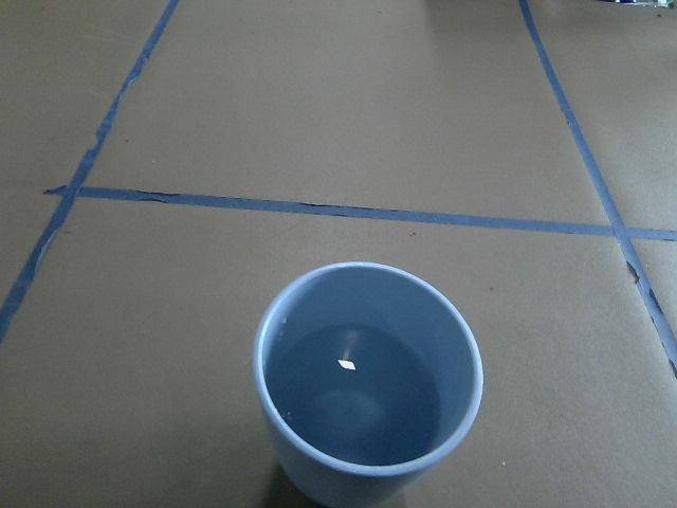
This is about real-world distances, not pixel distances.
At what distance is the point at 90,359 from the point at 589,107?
1.545 feet

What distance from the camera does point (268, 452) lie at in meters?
0.245

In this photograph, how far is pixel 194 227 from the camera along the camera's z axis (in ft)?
1.092

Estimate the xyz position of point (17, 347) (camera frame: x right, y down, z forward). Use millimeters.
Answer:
(-177, 52, 268)

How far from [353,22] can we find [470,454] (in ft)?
1.490

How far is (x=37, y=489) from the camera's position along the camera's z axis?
0.739 ft

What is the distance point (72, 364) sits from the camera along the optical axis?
0.264m

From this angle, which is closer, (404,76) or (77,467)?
(77,467)

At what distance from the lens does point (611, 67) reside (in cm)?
52.2

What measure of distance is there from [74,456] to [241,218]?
6.79 inches

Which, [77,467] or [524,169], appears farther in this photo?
[524,169]

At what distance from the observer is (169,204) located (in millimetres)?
344

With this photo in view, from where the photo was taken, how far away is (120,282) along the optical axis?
0.985ft

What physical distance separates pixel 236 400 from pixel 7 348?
130 millimetres

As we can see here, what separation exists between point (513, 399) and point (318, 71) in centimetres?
34.1

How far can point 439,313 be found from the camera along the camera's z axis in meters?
0.187

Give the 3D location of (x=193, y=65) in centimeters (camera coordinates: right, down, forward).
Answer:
(-13.7, -17.5, 45.6)

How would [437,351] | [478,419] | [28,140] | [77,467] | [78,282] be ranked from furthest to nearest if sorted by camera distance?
[28,140] → [78,282] → [478,419] → [77,467] → [437,351]

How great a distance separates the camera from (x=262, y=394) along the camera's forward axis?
0.155m

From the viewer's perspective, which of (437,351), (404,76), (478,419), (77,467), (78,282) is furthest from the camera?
(404,76)

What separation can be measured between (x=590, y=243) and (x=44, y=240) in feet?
1.230

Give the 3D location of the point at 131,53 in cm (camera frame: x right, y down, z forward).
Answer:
(-19.5, -18.7, 45.9)

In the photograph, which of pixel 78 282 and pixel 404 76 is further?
pixel 404 76
